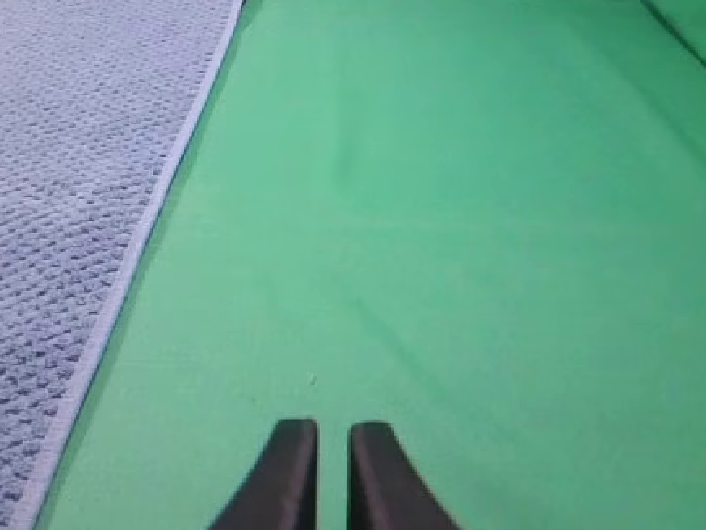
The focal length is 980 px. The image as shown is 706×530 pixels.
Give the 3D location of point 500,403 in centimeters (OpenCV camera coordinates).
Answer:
(5.2, 4.9, 34.7)

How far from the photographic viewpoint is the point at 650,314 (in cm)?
39.2

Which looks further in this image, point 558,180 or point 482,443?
point 558,180

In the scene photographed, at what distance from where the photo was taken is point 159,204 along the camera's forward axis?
1.409 feet

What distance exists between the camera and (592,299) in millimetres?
401

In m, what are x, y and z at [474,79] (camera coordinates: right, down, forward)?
(0.068, -0.104, 0.562)

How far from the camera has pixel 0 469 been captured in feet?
0.987

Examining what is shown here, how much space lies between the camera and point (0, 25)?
575 mm

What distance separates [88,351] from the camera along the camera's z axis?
1.142ft

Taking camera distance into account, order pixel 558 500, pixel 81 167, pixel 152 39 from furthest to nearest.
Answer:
1. pixel 152 39
2. pixel 81 167
3. pixel 558 500

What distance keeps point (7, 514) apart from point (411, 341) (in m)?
0.159

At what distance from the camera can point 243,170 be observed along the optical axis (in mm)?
469

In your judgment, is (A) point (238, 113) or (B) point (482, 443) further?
(A) point (238, 113)

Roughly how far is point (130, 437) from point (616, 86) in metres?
0.364

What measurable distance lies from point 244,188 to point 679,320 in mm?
198

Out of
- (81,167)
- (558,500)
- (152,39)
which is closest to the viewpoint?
(558,500)

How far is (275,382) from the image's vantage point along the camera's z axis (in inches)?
13.78

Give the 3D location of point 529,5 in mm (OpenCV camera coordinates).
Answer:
(114, -169, 654)

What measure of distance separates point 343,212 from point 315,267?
0.044m

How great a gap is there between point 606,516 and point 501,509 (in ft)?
0.105

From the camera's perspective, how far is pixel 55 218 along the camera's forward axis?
0.413 metres

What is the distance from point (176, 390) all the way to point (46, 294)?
0.070 meters
